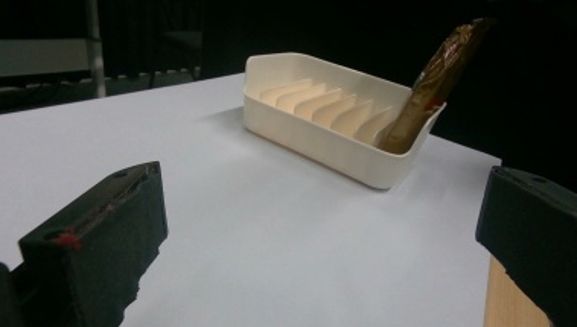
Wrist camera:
Is the camera closer to the spot at pixel (221, 46) than to the spot at pixel (114, 155)?
Answer: No
distance camera the spot at pixel (181, 19)
Answer: Roughly 2.408 metres from the viewpoint.
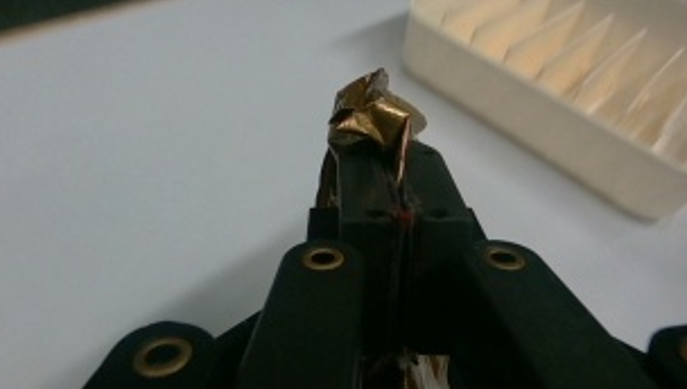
distance camera the spot at pixel (446, 209)
Answer: Roughly 0.084 metres from the viewpoint.
